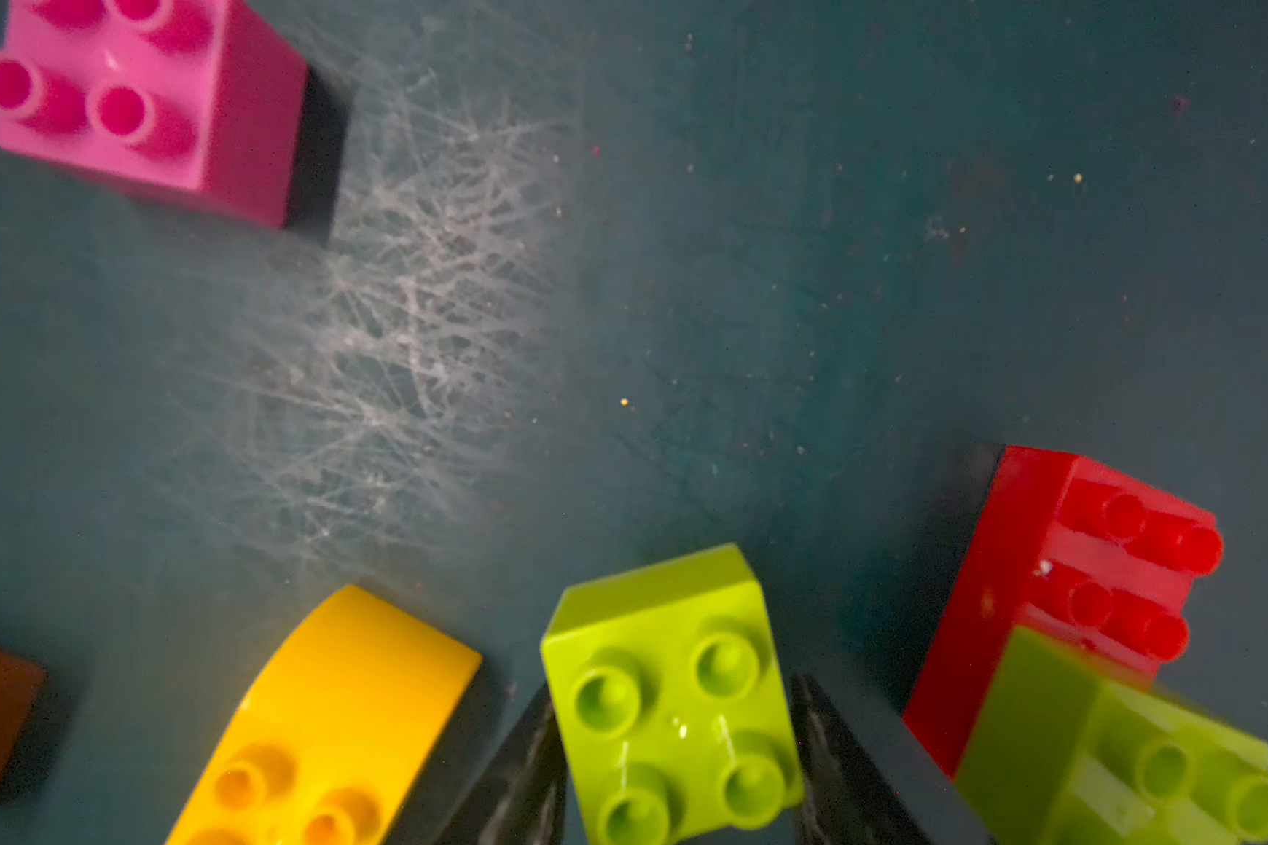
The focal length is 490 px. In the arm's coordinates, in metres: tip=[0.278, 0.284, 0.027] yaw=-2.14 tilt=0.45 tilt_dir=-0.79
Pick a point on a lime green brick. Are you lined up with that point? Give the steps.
Lime green brick: pixel (669, 728)
Where the gripper would land: (668, 709)
Gap right in the picture ≈ -0.001 m
Gap up in the picture ≈ 0.010 m (as if seen from straight overhead; perspective puts the point's pixel below the landing spot)
Picture right, in the arm's axes = (cos(yaw), sin(yaw)) = (cos(-2.14), sin(-2.14)) = (-0.539, -0.842)
Picture up, in the arm's axes = (-sin(yaw), cos(yaw)) = (0.842, -0.539)
Move = gap right × picture right + gap up × picture up = -0.001 × (-0.539, -0.842) + 0.010 × (0.842, -0.539) = (0.009, -0.005) m
Target = tip + move = (0.278, 0.284) + (0.009, -0.005) = (0.287, 0.279) m
Distance to move = √(0.009² + (-0.005)²) = 0.010 m
Lined up (within 0.02 m)? 0.010 < 0.02, so yes
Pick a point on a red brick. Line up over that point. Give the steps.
Red brick: pixel (1053, 559)
Where the gripper would land: (668, 709)
Gap right in the picture ≈ 0.073 m
Gap up in the picture ≈ 0.028 m
Picture right, in the arm's axes = (cos(yaw), sin(yaw)) = (cos(-2.14), sin(-2.14)) = (-0.539, -0.842)
Picture up, in the arm's axes = (-sin(yaw), cos(yaw)) = (0.842, -0.539)
Move = gap right × picture right + gap up × picture up = 0.073 × (-0.539, -0.842) + 0.028 × (0.842, -0.539) = (-0.016, -0.077) m
Target = tip + move = (0.278, 0.284) + (-0.016, -0.077) = (0.262, 0.207) m
Distance to move = √((-0.016)² + (-0.077)²) = 0.079 m
Lined up already (within 0.02 m)? 0.079 ≥ 0.02, so no
